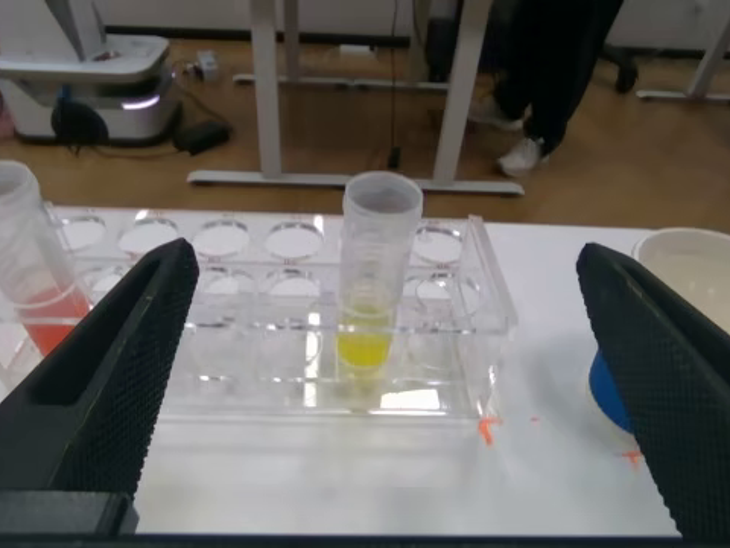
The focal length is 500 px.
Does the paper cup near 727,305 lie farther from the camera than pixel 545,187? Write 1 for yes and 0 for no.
0

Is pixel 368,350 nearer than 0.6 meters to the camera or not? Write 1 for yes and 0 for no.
1

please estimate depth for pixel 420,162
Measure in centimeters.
Around 192.3 centimeters.

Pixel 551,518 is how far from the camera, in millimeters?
Pixel 551,518 sits about 223 millimeters away.

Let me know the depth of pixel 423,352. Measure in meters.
Estimated at 0.269 meters.

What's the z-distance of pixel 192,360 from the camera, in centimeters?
Around 26.8 centimeters.

